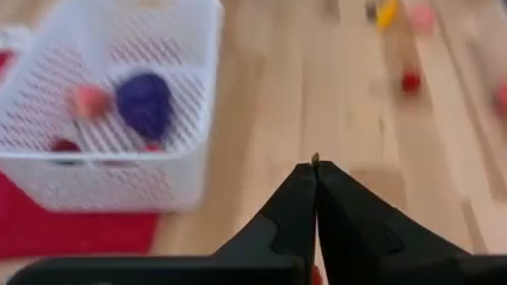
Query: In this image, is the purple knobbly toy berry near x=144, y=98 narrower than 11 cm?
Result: yes
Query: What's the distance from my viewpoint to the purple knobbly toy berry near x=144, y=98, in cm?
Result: That's 32.9 cm.
